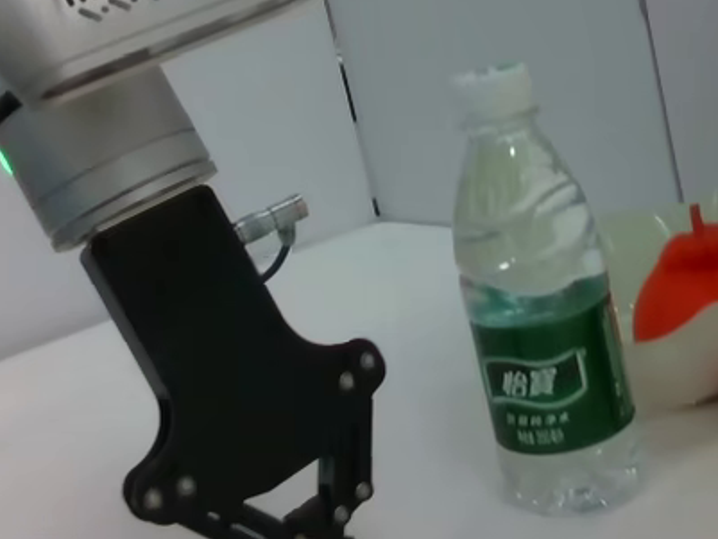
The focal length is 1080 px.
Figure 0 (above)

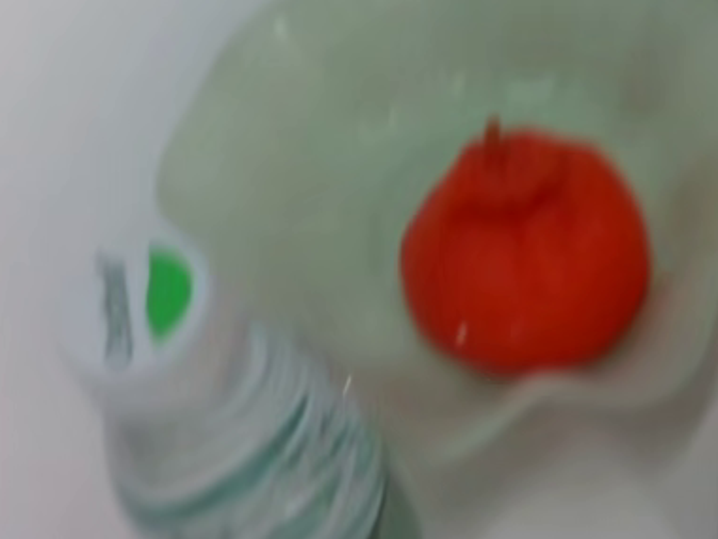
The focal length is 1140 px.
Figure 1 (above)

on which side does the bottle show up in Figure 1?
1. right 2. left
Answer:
2. left
